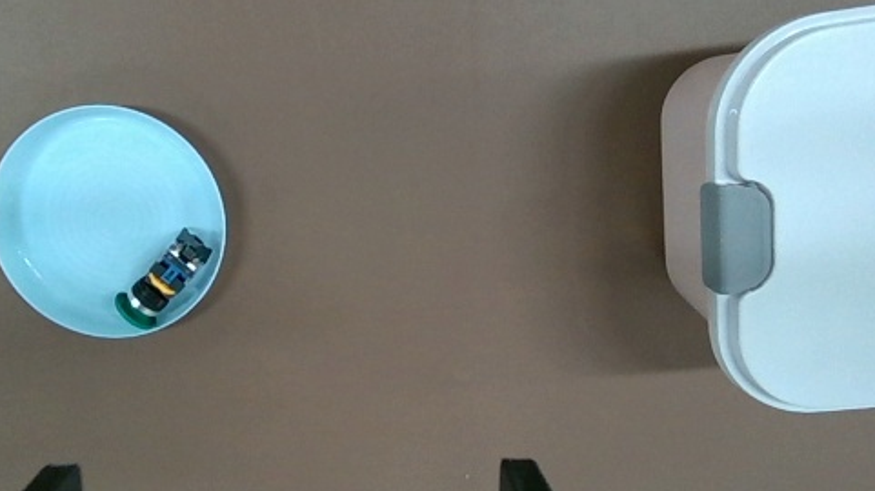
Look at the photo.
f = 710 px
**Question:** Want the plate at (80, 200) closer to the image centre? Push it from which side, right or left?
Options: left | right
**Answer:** left

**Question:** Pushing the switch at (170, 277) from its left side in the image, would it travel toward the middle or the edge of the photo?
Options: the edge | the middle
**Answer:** the middle

